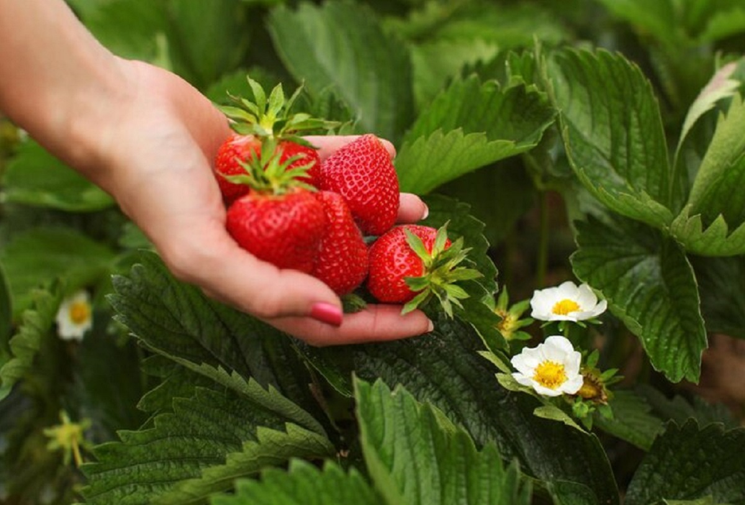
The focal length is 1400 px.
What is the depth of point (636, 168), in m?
0.58
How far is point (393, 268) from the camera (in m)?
0.49
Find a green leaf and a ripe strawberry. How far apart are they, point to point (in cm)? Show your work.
Green leaf: at (206, 330), depth ~ 55.2 cm
Ripe strawberry: at (277, 213), depth ~ 45.6 cm
Difference in the image plane ~ 5.5 cm
Depth difference = 55.2 - 45.6 = 9.6 cm
Straight-line distance = sqrt(difference in the image plane**2 + depth difference**2) = sqrt(5.5**2 + 9.6**2) = 11.1 cm
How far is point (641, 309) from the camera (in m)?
0.55
